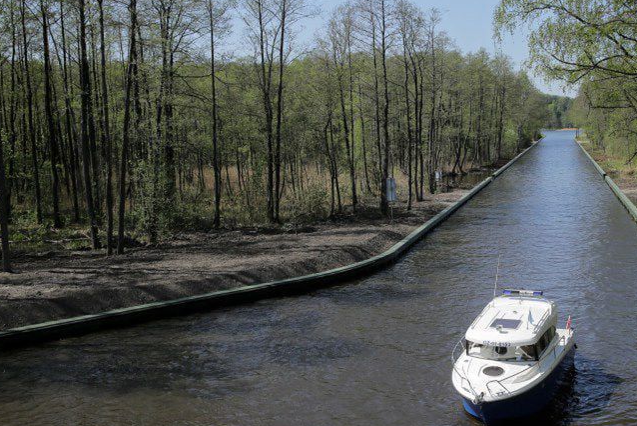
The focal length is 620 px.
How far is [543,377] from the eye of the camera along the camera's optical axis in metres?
11.2

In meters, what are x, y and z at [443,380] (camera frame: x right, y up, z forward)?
(2.80, -3.74, 13.52)

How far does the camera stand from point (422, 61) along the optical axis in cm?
4683

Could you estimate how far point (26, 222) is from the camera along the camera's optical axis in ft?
108

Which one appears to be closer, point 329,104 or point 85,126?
point 85,126

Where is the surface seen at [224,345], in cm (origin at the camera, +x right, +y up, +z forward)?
(-249, -356, 1688)

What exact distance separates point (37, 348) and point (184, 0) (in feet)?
57.6

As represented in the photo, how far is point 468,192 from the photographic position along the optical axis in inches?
1969

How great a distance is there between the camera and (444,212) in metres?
39.1

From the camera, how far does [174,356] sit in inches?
636

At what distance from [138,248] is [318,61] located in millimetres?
17495

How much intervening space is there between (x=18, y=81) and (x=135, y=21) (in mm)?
21194

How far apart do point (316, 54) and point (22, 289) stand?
24.0m

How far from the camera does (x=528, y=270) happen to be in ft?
76.1

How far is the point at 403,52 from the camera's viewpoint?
3914 centimetres

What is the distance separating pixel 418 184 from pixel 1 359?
3574 centimetres

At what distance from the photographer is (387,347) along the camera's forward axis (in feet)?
52.2

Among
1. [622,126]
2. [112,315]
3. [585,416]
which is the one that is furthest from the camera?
[622,126]

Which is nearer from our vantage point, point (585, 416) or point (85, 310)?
point (585, 416)

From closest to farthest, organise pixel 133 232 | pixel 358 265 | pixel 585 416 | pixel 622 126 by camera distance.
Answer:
pixel 585 416
pixel 358 265
pixel 133 232
pixel 622 126

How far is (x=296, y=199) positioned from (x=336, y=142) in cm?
1462

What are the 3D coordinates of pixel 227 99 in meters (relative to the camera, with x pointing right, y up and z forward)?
(-5.15, 6.48, 37.40)

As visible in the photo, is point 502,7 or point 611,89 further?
point 611,89
